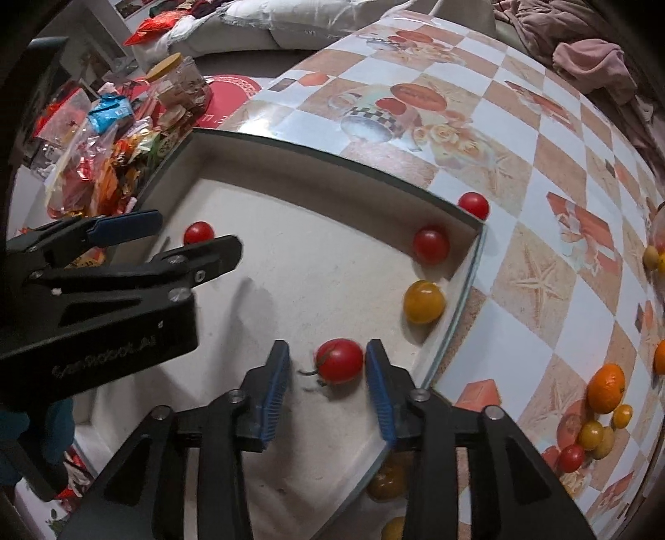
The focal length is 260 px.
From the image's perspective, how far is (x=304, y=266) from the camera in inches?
5.69

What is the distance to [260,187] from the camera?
0.535 feet

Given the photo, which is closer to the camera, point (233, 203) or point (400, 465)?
point (400, 465)

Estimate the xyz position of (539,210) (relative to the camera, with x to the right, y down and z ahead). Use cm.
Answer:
(15.6, -5.3, 13.3)

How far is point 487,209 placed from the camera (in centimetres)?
12.5

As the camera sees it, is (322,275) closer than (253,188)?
Yes

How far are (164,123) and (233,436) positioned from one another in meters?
0.644

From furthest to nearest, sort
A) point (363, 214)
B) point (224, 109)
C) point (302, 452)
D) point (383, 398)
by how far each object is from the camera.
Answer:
1. point (224, 109)
2. point (363, 214)
3. point (302, 452)
4. point (383, 398)

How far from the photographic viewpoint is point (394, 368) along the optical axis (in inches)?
3.81

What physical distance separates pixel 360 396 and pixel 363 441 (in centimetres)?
2.6

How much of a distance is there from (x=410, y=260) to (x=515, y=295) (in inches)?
2.84

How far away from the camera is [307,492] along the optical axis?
11.1 cm

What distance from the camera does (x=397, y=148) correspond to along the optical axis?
0.160 m

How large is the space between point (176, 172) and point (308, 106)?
123mm

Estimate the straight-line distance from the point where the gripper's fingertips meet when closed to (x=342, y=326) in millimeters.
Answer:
16

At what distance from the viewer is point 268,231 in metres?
0.153

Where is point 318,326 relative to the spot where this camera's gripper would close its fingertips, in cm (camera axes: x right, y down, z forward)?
(-0.5, -1.4, 0.6)

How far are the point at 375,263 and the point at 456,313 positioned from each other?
5.6cm

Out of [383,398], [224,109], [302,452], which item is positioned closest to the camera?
[383,398]

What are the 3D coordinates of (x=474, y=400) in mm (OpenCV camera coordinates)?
(83, 66, 116)

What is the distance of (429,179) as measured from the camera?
0.150 meters

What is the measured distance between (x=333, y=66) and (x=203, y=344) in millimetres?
285

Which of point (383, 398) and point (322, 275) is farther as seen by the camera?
point (322, 275)

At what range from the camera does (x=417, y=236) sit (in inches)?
5.04

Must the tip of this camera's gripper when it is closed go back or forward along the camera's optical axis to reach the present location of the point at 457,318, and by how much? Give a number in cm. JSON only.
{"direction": "back", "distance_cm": 3.4}

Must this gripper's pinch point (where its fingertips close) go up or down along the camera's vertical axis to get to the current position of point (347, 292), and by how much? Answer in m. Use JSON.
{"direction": "up", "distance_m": 0.032}

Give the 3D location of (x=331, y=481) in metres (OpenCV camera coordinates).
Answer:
(0.003, 0.111, 0.112)
